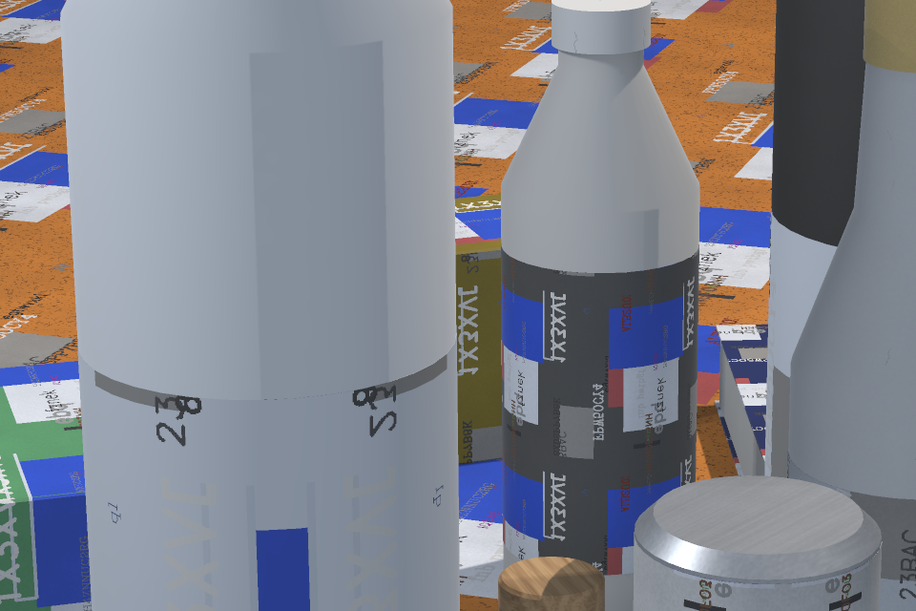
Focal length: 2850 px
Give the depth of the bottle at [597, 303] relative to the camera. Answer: Around 85.5 centimeters
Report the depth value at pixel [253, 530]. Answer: Around 63.2 centimeters
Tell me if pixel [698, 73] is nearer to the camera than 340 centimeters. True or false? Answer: True
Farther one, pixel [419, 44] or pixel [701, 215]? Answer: Pixel [701, 215]
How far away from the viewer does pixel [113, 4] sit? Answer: Around 61.2 centimeters
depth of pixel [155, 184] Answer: Around 61.3 centimeters
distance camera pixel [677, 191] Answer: Around 85.6 centimeters
